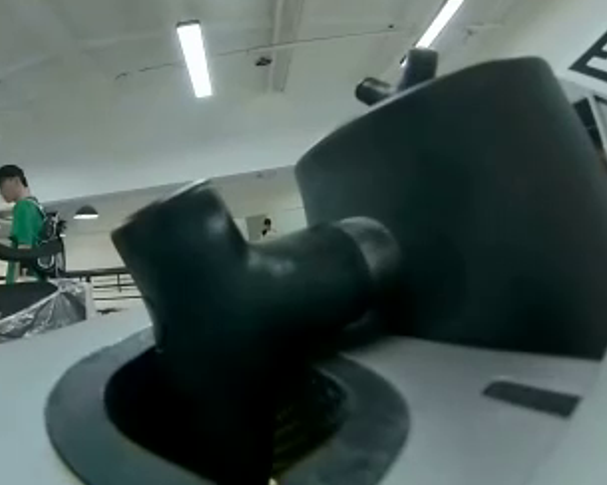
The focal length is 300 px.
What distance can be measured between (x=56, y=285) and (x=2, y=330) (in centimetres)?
35.4

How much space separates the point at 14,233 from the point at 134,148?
3.065m

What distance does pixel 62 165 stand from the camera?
3.613 m

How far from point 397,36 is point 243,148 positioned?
270.7 centimetres

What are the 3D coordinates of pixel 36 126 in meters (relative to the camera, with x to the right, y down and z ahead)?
(-4.351, -1.683, 3.411)

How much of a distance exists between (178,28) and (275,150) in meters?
2.571

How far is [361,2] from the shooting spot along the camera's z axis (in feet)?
9.126

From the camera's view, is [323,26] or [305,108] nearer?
[323,26]

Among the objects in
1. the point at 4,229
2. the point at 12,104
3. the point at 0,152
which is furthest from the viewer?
the point at 4,229

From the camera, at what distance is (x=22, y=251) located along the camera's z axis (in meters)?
1.030

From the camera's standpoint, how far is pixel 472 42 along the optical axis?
369.0 cm

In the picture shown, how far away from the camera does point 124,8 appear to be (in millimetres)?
2092

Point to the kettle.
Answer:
(470,215)

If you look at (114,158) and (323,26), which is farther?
(114,158)

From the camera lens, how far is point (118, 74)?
3.016 meters

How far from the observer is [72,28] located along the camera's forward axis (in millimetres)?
2064

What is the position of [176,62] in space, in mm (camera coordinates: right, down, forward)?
(-1586, -2308, 3156)

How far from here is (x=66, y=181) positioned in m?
3.645
